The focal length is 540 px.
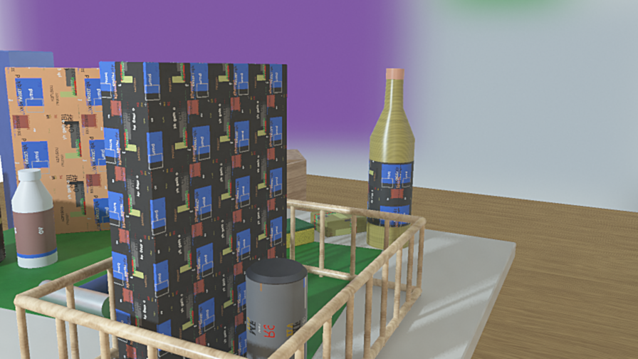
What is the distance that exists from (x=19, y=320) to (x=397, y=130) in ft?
1.98

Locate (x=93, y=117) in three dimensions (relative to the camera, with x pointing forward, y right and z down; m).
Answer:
(0.951, -0.395, -0.109)

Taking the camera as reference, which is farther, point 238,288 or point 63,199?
point 63,199

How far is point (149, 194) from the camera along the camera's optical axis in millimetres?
437

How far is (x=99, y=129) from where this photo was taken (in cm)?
95.8

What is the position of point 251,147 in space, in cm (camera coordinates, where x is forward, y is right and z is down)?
(53.6, -6.7, -3.1)

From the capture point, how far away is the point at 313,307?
695 mm

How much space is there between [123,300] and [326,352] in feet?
0.61

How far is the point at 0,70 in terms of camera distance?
2058 mm

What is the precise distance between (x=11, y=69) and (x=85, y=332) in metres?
0.51

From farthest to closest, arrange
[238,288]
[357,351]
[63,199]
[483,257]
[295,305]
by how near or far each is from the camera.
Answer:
[63,199] → [483,257] → [357,351] → [238,288] → [295,305]

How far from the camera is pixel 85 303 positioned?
0.66 metres

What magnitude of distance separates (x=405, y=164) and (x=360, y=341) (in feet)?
1.19

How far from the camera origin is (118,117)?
17.40 inches

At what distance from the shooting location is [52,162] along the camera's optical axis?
94.5 centimetres

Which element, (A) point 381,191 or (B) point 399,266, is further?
(A) point 381,191

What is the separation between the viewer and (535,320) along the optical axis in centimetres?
254.6
